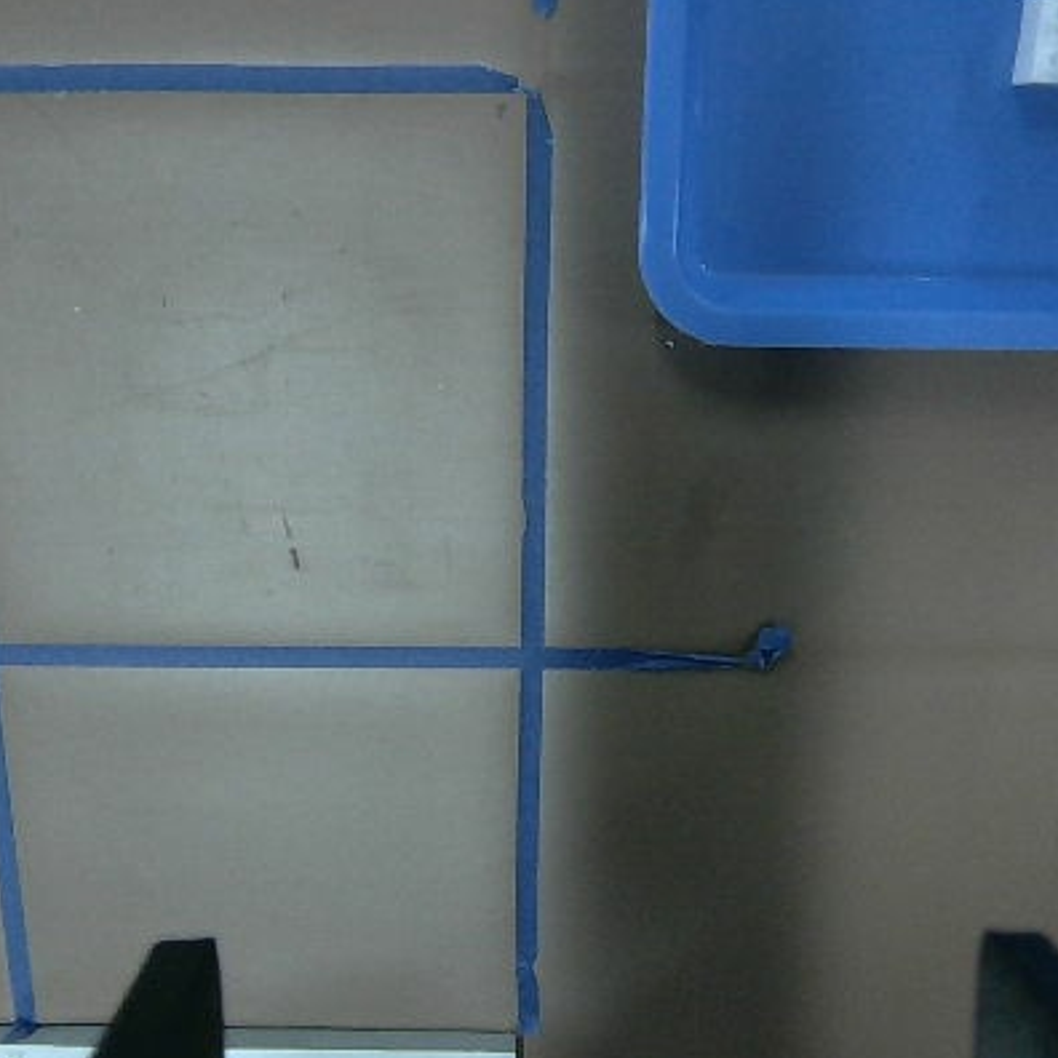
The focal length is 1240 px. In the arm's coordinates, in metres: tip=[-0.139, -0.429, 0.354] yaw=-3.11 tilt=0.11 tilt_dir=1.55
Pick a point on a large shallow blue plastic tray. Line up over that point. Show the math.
Large shallow blue plastic tray: at (856, 191)
Spot straight below the gripper: (548, 448)
Offset right in the image ≈ 0.122 m
Offset up in the image ≈ 0.100 m
Image right, in the arm's axes = (cos(yaw), sin(yaw)) = (cos(-3.11), sin(-3.11)) = (-1.000, -0.032)
Image up, in the arm's axes = (-sin(yaw), cos(yaw)) = (0.032, -1.000)
Move = offset right * image right + offset up * image up = 0.122 * (-1.000, -0.032) + 0.100 * (0.032, -1.000) = (-0.119, -0.104) m
Target = tip + move = (-0.139, -0.429) + (-0.119, -0.104) = (-0.258, -0.533) m
Distance to move = sqrt((-0.119)^2 + (-0.104)^2) = 0.158 m
Lined up before moving (within 0.02 m)? 0.158 >= 0.02, so no
